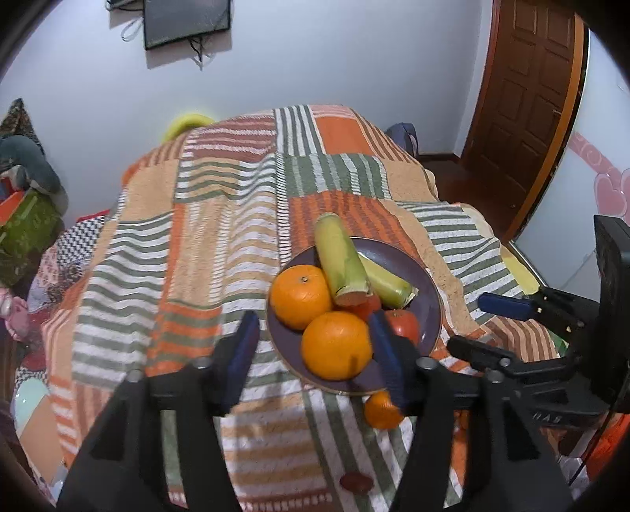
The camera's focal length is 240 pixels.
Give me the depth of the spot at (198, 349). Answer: 22.6 centimetres
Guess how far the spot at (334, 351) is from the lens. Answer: 18.4 centimetres
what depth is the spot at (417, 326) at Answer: 20.7 centimetres
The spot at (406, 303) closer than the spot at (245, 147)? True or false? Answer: true
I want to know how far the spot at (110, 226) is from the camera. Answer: 30.8 centimetres
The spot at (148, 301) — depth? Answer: 25.1 centimetres
